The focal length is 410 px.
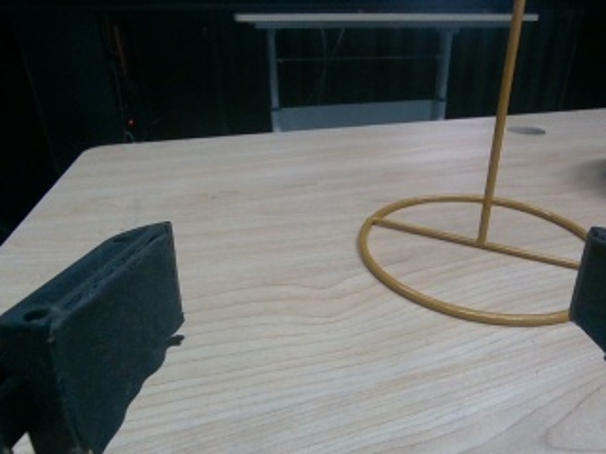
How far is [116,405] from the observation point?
0.072 m

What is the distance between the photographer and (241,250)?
281 millimetres

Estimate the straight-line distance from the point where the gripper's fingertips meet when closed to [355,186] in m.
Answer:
0.268

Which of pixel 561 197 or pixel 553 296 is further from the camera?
pixel 561 197

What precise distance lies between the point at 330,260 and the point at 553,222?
0.175m

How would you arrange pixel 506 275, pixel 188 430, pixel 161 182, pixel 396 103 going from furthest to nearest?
pixel 396 103 > pixel 161 182 > pixel 506 275 > pixel 188 430

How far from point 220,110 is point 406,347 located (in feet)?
5.106

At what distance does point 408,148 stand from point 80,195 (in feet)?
1.113

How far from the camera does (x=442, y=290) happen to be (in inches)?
8.96

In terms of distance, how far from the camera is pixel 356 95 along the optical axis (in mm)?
1919

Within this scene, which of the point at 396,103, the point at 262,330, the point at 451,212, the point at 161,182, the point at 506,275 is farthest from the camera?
the point at 396,103

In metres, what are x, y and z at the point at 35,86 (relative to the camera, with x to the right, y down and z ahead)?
(-0.767, -0.406, 1.242)

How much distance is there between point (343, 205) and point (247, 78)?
1.437 metres

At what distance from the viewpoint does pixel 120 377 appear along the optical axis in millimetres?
73

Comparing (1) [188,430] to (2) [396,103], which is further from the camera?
(2) [396,103]

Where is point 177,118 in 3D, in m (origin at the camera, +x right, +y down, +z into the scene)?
(-0.539, -0.470, 1.822)

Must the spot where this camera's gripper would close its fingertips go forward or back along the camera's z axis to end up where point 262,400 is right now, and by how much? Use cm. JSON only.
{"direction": "forward", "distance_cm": 5.8}

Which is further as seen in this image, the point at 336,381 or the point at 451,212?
the point at 451,212

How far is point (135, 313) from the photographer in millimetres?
77

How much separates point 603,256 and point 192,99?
1774 mm

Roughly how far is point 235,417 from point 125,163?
1.204 feet

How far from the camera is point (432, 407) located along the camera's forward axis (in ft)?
0.526

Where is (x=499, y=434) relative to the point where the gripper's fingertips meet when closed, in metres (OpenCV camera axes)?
(0.054, 0.070, 0.035)

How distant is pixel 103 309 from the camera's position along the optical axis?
0.225ft

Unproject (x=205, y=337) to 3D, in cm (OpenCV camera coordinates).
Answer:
(-4.7, 5.4, 20.6)

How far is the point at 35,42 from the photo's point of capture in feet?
3.895

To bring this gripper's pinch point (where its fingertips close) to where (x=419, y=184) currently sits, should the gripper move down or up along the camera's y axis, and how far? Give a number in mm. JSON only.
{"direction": "up", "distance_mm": 47}
